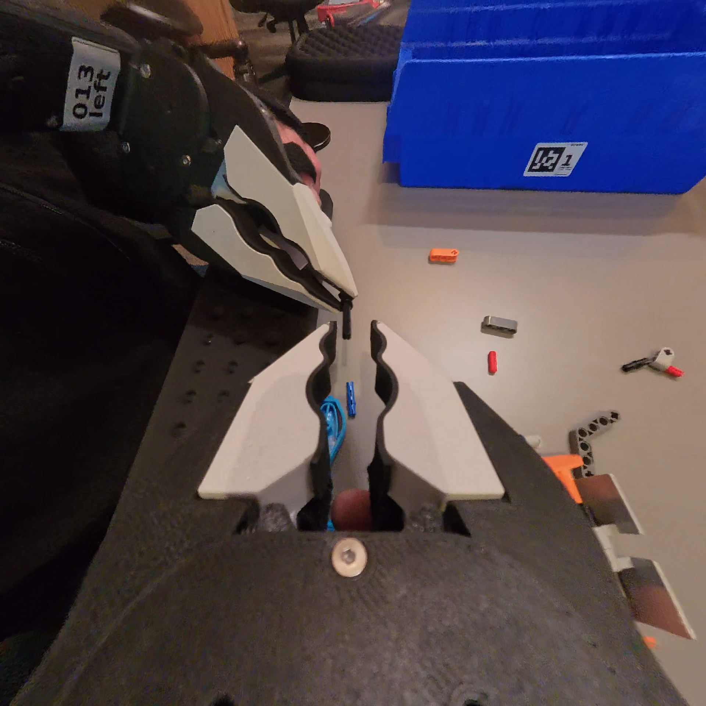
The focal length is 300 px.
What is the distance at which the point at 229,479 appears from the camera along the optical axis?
0.065m

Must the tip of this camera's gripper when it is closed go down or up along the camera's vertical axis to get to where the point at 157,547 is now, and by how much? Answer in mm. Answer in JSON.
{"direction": "down", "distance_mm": 50}

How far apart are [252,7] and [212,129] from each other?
7.709 feet

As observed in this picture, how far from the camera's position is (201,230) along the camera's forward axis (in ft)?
0.577

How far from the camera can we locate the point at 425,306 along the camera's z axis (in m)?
0.239

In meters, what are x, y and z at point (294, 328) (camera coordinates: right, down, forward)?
(-0.042, -0.017, 0.214)

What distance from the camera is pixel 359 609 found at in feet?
0.143

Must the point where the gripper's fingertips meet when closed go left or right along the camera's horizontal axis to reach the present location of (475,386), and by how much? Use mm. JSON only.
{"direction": "right", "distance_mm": 84}

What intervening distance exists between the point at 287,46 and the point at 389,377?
316.5 centimetres

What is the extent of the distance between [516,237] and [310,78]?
0.357 m

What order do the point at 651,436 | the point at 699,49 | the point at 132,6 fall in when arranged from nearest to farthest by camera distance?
the point at 651,436, the point at 699,49, the point at 132,6

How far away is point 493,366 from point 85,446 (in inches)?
10.43

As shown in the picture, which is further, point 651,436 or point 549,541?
point 651,436

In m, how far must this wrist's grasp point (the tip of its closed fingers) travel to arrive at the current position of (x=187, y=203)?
0.124

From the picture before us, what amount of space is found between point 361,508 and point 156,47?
259 millimetres

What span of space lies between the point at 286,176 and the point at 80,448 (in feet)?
0.647

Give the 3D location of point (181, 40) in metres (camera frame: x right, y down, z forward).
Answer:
(-0.210, -0.383, 0.363)

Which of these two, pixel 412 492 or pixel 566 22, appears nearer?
pixel 412 492

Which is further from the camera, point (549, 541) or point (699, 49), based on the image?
point (699, 49)

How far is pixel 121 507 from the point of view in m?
0.163

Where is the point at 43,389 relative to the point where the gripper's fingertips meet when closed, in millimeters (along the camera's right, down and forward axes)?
(-169, 35, 9)

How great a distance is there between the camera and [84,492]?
181 mm

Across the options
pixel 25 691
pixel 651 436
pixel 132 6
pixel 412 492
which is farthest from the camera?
pixel 132 6

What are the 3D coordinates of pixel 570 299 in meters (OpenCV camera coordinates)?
(0.171, -0.042, 0.232)

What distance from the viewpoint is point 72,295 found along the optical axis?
0.180 m

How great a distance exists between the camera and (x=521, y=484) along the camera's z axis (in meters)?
0.065

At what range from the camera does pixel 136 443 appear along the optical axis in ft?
0.670
